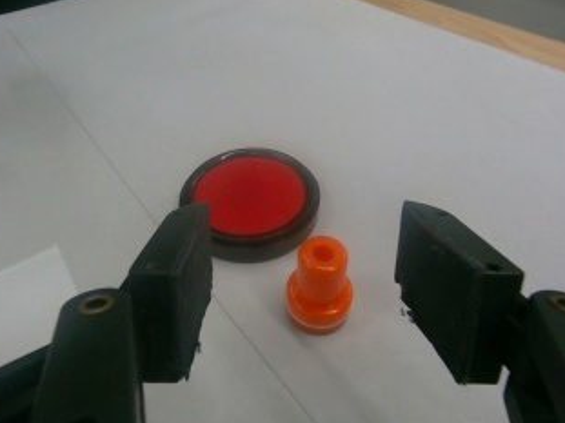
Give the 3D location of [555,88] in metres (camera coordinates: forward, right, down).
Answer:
(0.276, 0.187, -0.085)

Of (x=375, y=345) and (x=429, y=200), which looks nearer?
(x=375, y=345)

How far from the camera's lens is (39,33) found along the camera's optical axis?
0.356 meters

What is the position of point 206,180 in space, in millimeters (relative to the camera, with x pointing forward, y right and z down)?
(202, -39, -16)

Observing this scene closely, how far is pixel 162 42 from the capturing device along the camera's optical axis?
13.40 inches

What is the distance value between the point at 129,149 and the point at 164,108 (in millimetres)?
47

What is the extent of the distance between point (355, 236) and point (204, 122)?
0.131m

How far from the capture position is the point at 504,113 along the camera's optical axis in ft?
0.844

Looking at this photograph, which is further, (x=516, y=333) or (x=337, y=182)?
(x=337, y=182)

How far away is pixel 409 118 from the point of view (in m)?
0.255

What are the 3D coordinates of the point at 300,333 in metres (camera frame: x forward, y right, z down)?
(0.157, 0.007, 0.048)

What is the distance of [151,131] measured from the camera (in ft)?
0.828

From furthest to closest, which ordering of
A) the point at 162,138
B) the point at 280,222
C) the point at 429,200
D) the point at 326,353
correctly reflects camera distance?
the point at 162,138 > the point at 429,200 > the point at 280,222 > the point at 326,353

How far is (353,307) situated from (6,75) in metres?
0.325

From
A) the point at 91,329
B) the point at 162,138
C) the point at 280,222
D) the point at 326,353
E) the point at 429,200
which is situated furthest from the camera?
the point at 162,138

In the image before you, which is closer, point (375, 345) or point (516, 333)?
point (516, 333)

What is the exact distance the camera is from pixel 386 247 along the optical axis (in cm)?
18.5

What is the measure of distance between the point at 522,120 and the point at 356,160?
113 millimetres

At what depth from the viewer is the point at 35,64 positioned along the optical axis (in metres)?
0.317

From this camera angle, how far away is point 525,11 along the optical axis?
1.341m

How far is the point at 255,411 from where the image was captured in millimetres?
138

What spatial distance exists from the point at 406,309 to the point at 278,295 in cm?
5.2

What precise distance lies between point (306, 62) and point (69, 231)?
0.213 m
